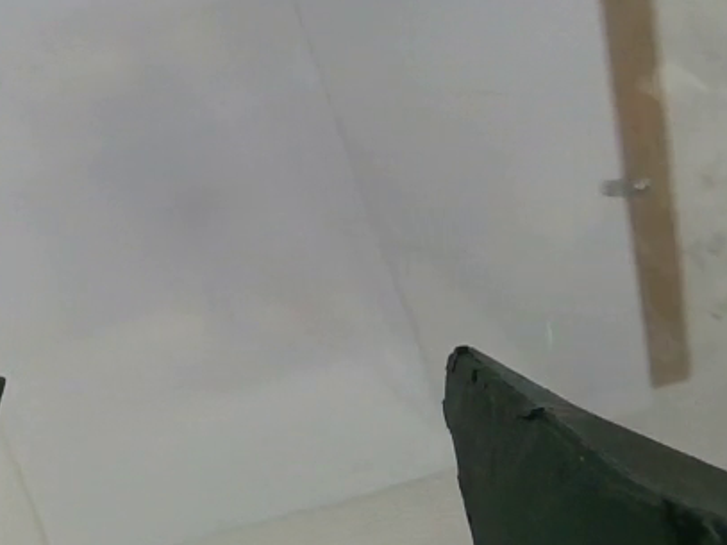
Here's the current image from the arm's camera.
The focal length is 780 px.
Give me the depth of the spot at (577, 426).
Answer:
The camera is 10.7 cm from the spot at (577, 426).
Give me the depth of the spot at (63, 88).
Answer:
The camera is 29.9 cm from the spot at (63, 88).
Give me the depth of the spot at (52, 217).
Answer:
The camera is 31.2 cm from the spot at (52, 217).
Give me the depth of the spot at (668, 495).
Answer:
The camera is 8.3 cm from the spot at (668, 495).
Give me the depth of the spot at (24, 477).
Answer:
The camera is 33.9 cm from the spot at (24, 477).
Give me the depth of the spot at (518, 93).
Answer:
The camera is 34.7 cm from the spot at (518, 93).
